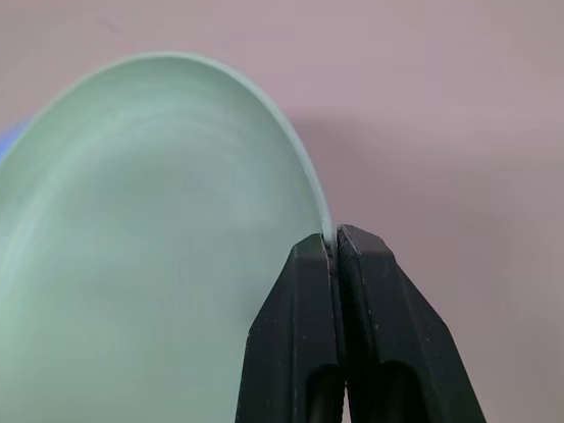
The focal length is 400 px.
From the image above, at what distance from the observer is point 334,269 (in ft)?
0.285

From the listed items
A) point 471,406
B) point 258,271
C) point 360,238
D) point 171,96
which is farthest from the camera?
point 171,96

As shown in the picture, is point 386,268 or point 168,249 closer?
point 386,268

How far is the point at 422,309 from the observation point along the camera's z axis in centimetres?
6.7

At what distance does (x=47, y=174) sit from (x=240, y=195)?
109 mm

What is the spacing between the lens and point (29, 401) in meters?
0.171

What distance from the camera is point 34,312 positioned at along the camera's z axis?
0.599 feet

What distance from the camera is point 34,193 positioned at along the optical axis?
19.1cm

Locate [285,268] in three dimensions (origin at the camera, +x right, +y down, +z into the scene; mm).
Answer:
(1, 11, 78)

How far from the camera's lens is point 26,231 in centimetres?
19.2

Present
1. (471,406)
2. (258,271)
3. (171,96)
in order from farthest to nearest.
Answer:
(171,96), (258,271), (471,406)

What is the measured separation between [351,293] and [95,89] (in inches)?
5.90

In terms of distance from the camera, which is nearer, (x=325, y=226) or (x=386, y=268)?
(x=386, y=268)

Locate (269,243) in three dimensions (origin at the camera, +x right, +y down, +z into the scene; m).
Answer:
(-0.003, 0.010, 0.124)

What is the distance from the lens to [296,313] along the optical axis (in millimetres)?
67

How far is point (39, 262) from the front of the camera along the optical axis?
188mm

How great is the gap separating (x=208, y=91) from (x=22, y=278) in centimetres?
12.5

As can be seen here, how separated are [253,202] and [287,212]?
0.048 feet

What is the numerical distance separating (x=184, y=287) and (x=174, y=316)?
0.033 feet

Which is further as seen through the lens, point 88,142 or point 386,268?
point 88,142

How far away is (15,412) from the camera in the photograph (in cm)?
17.1

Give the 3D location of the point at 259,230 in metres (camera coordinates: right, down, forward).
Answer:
(-0.007, 0.006, 0.128)

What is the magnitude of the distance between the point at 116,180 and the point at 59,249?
44mm
